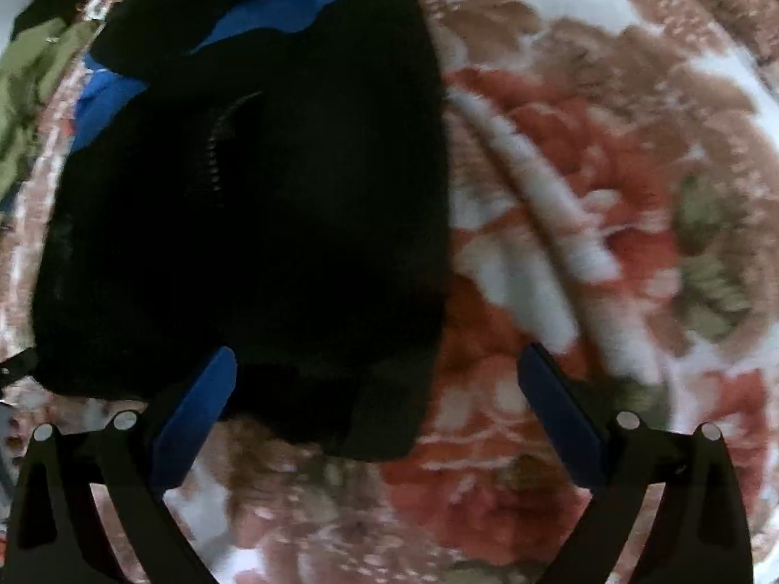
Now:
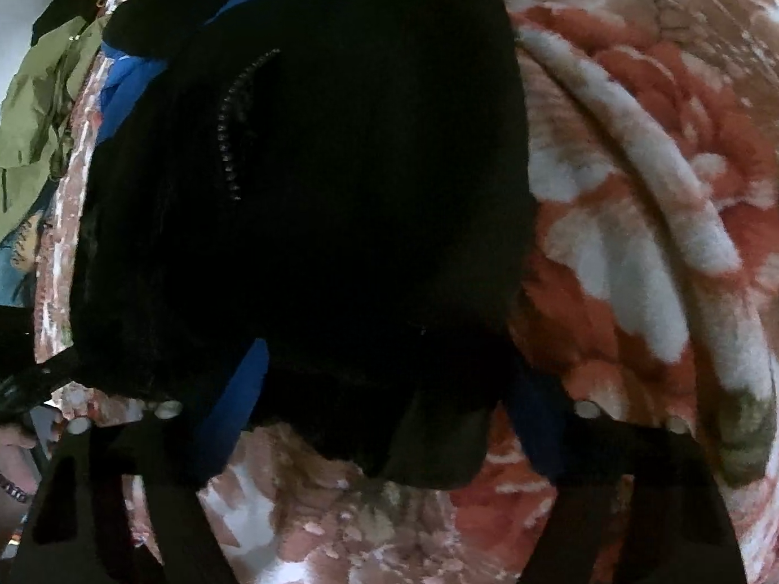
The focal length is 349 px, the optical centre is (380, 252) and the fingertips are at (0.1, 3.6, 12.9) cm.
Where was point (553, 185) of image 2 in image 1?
[464, 217]
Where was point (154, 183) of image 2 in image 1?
[127, 194]
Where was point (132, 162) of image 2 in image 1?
[108, 173]
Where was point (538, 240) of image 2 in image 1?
[448, 259]
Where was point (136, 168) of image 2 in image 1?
[112, 179]
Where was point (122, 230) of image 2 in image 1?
[97, 235]
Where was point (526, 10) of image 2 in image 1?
[458, 71]
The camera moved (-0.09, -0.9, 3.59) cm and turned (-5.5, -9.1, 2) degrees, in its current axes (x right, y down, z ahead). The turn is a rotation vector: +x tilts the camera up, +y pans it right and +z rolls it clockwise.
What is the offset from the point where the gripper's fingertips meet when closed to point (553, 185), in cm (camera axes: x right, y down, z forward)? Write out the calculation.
In image 1: (464, 217)
Lens distortion: too large to triangulate
Depth ≈ 11.3 cm
Right of the camera ≈ 6.3 cm
Down from the camera ≈ -2.4 cm
Offset = (right, down, depth) − fingertips = (6.3, -2.4, 11.3) − (0.1, 3.6, 12.9) = (6.2, -6.0, -1.6) cm
If I closed now, would that point be between the fingertips? no
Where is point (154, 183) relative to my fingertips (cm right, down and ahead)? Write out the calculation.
In image 1: (127, 194)
Lens distortion: too large to triangulate
Depth ≈ 19.9 cm
Right of the camera ≈ -15.5 cm
Down from the camera ≈ -4.7 cm
Offset = (right, down, depth) − fingertips = (-15.5, -4.7, 19.9) − (0.1, 3.6, 12.9) = (-15.6, -8.3, 7.0) cm
If I closed now, would that point be between the fingertips? no
